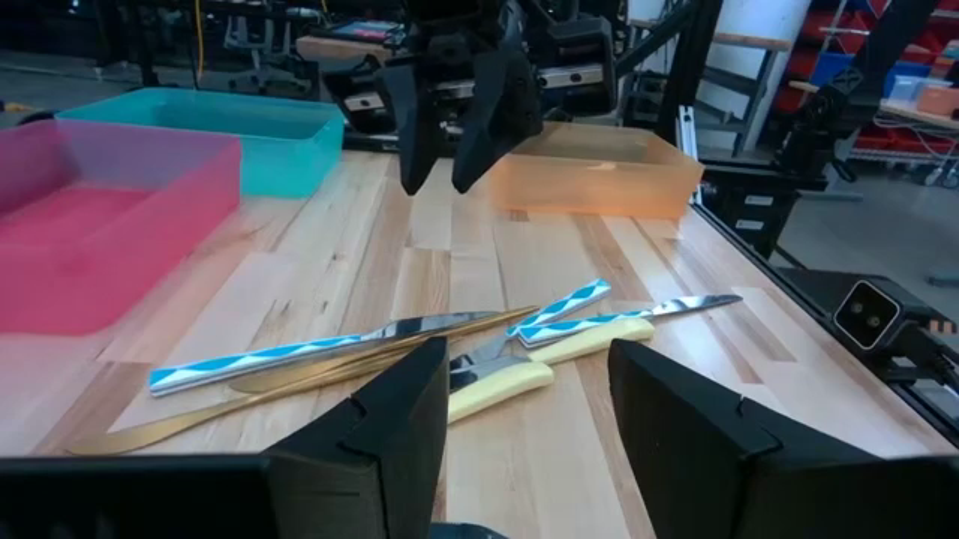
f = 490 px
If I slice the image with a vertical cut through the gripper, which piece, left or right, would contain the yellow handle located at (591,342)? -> Right
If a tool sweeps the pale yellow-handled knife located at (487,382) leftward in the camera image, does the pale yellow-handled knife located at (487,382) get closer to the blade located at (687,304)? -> No
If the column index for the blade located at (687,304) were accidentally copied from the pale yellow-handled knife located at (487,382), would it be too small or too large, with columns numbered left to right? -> Too small
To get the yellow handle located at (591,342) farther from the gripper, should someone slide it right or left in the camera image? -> Right
